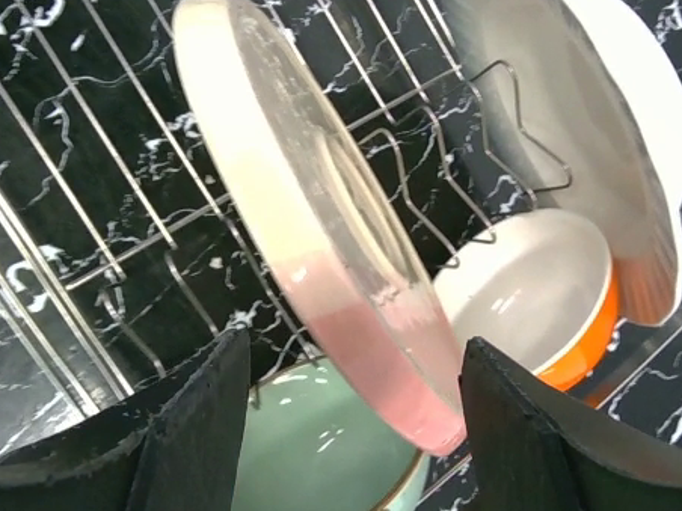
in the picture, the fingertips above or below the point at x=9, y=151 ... below
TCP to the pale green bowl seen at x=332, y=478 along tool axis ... 2cm
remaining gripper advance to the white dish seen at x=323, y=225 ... 3cm
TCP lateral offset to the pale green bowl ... left: 1cm
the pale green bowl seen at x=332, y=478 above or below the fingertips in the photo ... below
